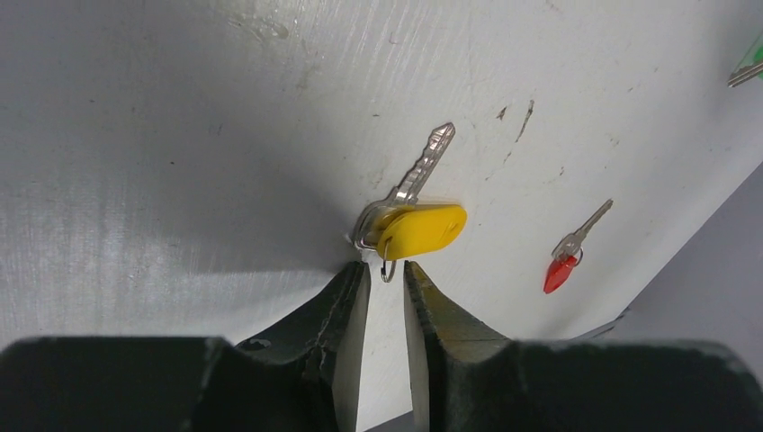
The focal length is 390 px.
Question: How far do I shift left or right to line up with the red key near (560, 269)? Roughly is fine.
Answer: 12 centimeters right, approximately.

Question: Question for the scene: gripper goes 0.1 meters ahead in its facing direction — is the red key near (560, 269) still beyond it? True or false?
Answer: False.

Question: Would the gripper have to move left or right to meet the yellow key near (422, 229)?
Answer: Right, no doubt.

